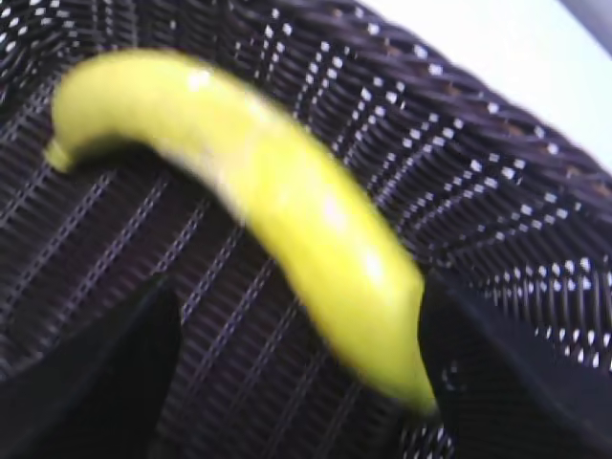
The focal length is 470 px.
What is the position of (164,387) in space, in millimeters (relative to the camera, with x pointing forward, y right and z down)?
(110, -33, 41)

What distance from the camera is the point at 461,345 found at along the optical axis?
97mm

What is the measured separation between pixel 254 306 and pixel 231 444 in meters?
0.06

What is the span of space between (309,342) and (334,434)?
41 millimetres

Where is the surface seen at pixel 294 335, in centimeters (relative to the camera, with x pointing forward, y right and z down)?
(21.7, -0.7, 5.7)

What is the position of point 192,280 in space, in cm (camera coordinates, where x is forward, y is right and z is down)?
(21.7, -5.3, 3.2)

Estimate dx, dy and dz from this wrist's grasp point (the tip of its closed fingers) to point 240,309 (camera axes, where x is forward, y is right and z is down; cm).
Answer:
(9.6, -3.0, 1.9)

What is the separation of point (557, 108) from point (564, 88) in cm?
1.6

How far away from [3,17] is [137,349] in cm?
18.5

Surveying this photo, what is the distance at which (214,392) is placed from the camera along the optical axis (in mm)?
209

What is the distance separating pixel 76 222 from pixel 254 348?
0.10 meters

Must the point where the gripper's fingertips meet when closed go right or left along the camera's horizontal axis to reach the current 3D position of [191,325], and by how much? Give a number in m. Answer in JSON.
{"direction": "left", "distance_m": 0.052}

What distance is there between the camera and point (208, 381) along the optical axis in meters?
0.21

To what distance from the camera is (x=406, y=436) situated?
21.2 centimetres

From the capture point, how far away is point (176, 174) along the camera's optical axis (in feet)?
0.74

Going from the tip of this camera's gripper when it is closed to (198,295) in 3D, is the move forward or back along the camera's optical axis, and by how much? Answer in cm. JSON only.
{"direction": "forward", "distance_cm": 9.5}

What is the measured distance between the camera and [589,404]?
66mm

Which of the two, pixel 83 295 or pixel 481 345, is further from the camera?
pixel 83 295

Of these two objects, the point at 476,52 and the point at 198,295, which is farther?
the point at 476,52

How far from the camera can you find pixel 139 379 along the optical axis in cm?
9.5

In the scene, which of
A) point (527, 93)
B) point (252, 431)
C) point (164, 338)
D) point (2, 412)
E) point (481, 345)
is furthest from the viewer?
point (527, 93)

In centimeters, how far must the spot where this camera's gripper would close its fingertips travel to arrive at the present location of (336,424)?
11.6

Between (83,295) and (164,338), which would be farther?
(83,295)

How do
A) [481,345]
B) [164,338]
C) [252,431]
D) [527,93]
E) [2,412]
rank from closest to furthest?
1. [2,412]
2. [481,345]
3. [164,338]
4. [252,431]
5. [527,93]

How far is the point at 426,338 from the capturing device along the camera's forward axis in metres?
0.12

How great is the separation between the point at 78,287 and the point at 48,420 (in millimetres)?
163

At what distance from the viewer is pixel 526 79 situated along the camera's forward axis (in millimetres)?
285
